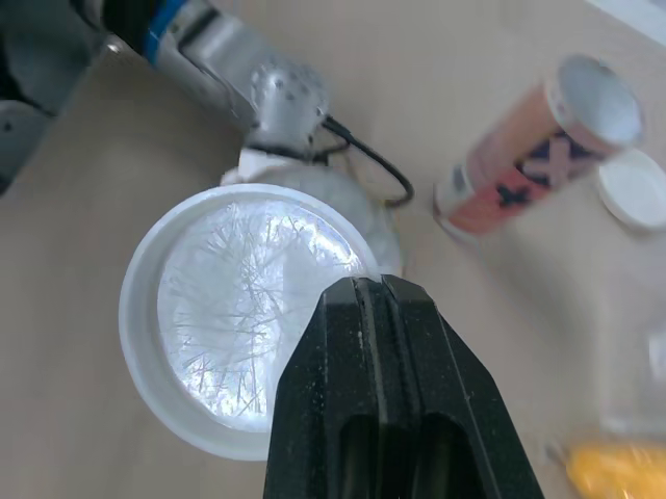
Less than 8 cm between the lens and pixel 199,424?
no
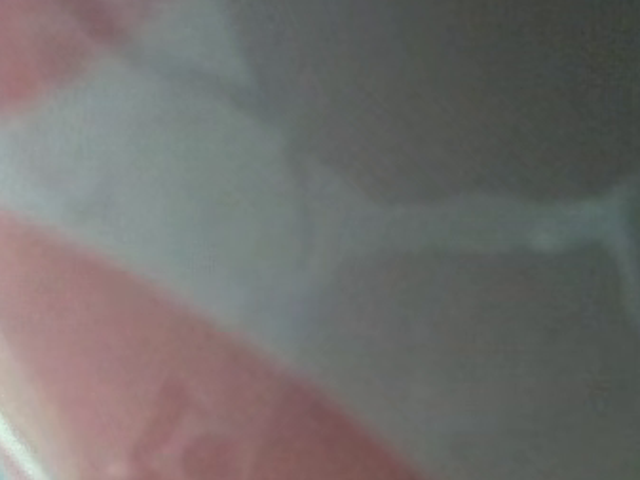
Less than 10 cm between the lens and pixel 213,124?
yes
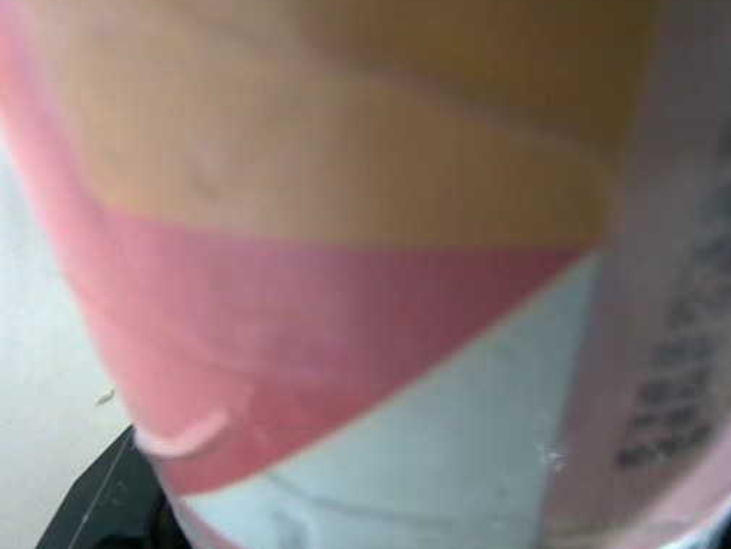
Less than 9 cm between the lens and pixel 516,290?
yes
